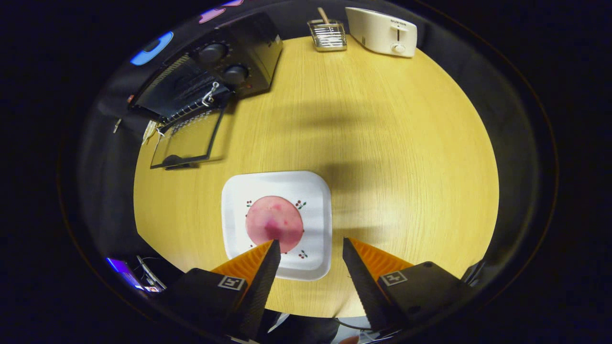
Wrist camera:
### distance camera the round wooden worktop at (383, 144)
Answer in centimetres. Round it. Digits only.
20

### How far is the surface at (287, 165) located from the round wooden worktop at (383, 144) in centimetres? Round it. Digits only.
14

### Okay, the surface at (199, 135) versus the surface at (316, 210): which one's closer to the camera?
surface at (316, 210)

